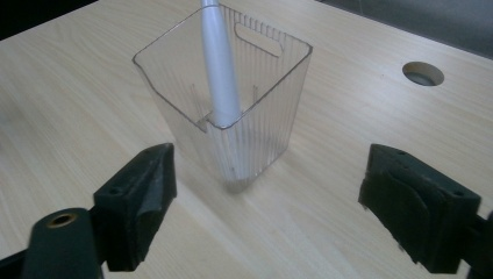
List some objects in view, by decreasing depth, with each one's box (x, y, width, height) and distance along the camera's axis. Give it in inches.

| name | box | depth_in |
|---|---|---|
| clear plastic container | [134, 6, 179, 185] | 8.5 |
| white pen | [201, 0, 40, 127] | 8.1 |

